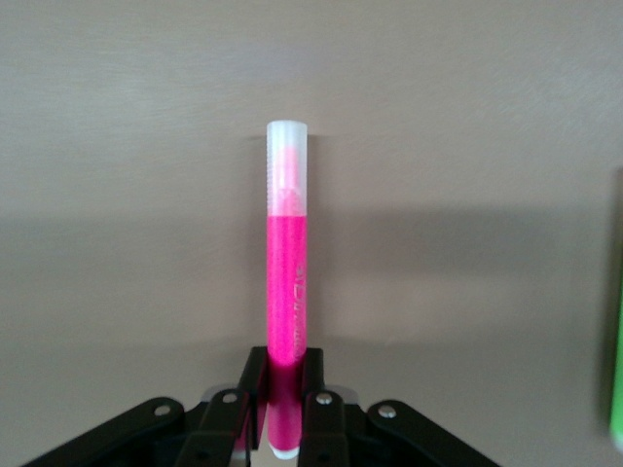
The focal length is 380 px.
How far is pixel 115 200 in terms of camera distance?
0.540 ft

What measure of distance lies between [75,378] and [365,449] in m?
0.149

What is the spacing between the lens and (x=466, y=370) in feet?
0.579

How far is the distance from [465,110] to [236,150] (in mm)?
97

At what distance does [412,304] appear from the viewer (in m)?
0.171

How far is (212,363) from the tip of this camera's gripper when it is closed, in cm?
4.0

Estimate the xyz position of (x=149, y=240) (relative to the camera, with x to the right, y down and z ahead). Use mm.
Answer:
(-73, 3, 168)

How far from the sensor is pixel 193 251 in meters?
0.168

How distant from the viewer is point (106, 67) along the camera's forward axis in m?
0.155

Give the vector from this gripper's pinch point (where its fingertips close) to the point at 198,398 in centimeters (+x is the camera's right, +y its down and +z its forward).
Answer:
(-4.5, 1.9, 1.8)

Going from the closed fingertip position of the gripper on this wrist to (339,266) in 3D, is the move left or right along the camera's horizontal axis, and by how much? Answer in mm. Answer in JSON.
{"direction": "right", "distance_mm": 22}

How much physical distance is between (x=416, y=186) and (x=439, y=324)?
6.5cm

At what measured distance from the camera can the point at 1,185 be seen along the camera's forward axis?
0.538ft

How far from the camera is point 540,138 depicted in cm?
15.7

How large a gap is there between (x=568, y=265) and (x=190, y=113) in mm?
178

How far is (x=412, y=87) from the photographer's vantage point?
15.4cm

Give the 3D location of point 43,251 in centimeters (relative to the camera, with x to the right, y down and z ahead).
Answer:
(-12.3, 0.7, 16.9)

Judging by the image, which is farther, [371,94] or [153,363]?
[153,363]

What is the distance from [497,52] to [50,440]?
274 millimetres

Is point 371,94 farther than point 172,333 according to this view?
No

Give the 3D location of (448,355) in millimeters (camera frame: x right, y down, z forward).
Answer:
(63, 56, 175)

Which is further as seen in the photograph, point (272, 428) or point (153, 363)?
point (153, 363)

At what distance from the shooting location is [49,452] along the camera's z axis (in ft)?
0.309

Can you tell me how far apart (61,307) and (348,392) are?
139 mm

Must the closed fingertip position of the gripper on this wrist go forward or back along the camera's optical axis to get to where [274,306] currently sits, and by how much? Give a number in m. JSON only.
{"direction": "back", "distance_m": 0.019}
